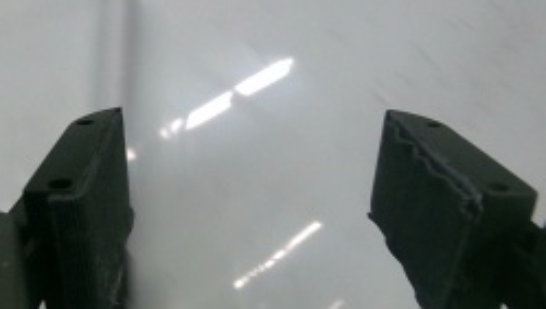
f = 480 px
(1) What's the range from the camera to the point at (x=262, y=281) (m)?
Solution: about 0.177m
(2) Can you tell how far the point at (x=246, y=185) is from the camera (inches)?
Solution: about 7.2in
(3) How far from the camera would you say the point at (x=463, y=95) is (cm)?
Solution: about 24.0cm
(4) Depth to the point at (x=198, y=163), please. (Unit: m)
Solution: about 0.175m
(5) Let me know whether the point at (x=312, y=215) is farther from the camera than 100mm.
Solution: yep
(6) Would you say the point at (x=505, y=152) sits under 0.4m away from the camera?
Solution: yep
